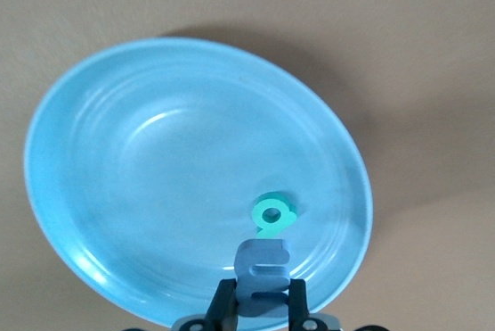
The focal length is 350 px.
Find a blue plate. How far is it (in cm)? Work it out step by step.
Location: (158, 142)
Opposite edges: (29, 196), (362, 160)
Span in pixels = √((362 − 29)² + (196 − 160)²) = 335 px
Real span ≈ 18.8 cm
Depth = focal length × real span / span in pixels = 350 × 18.8 / 335 = 19.6 cm
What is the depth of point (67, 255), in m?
0.217
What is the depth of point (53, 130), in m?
0.184
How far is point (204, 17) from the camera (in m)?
0.171
